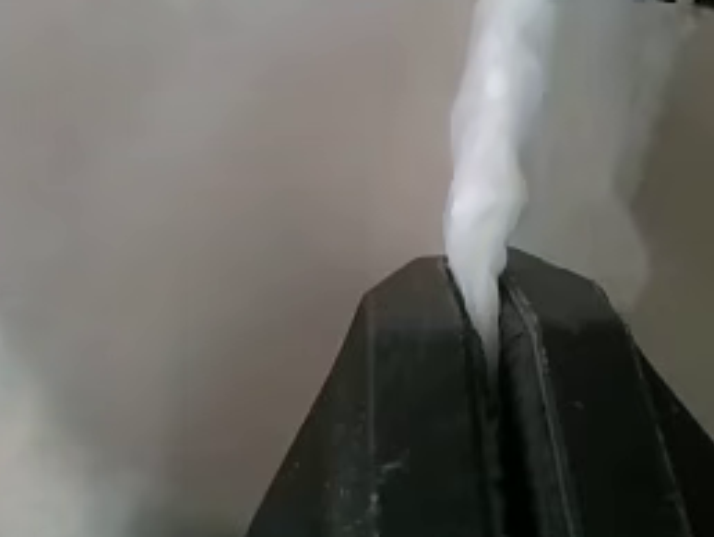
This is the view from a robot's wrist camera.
Calculate the distance from pixel [543, 87] to the gathered fabric located at [535, 59]. (in cm)
Answer: 0.3
How far back from the lens is the gathered fabric located at [535, 59] in cm?
Answer: 9.8
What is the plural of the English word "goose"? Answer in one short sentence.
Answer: The plural of "goose" is "geese".
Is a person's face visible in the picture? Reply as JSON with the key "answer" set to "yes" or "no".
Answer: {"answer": "no"}
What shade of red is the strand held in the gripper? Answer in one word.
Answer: White
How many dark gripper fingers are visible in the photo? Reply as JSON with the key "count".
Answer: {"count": 2}
